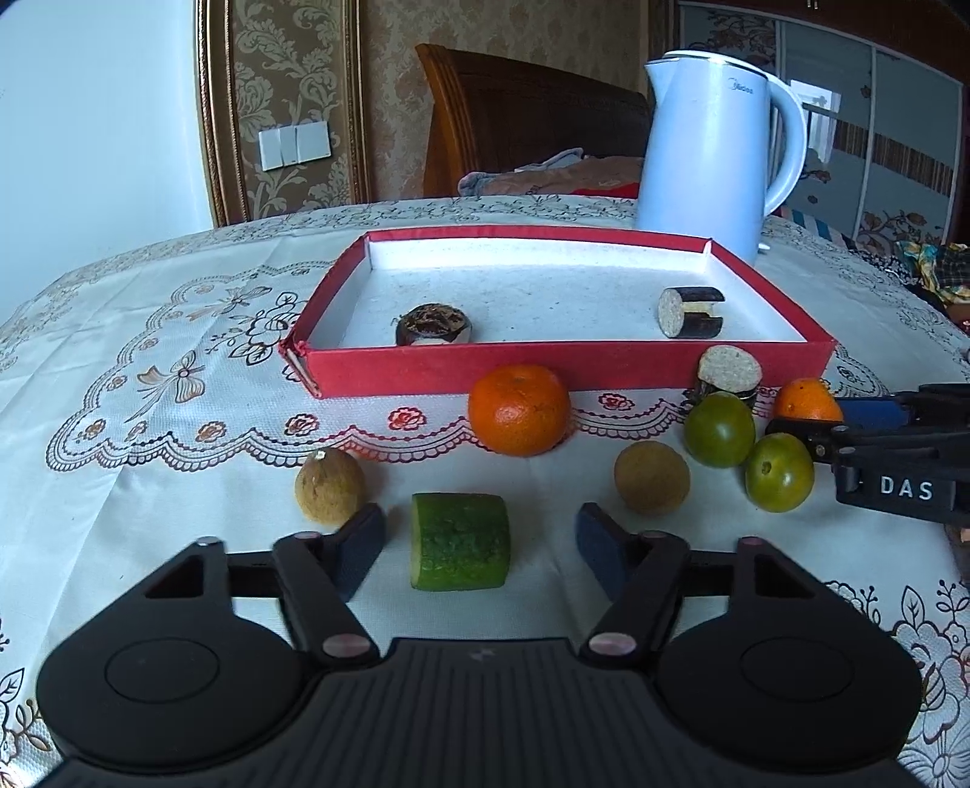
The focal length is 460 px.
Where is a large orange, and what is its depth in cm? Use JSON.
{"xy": [520, 411], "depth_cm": 18.2}
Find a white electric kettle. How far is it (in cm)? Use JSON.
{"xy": [705, 168], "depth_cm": 37.2}
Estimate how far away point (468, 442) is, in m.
0.20
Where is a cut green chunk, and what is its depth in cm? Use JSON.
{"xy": [459, 531], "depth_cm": 13.3}
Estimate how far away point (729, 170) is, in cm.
36.5
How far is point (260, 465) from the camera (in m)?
0.19
